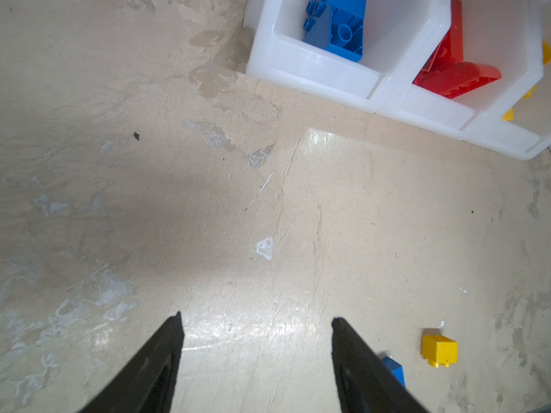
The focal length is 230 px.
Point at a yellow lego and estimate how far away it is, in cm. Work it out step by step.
Pixel: (439, 352)
Edges: (421, 351), (457, 351)
Size in the image = 457 - 421 = 36 px
Actual size ≈ 3.5 cm
Distance from the camera = focal length × actual size / size in the image = 230 × 3.5 / 36 = 22.4 cm
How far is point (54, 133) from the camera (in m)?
0.15
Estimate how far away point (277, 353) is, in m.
0.19
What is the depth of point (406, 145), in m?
0.25
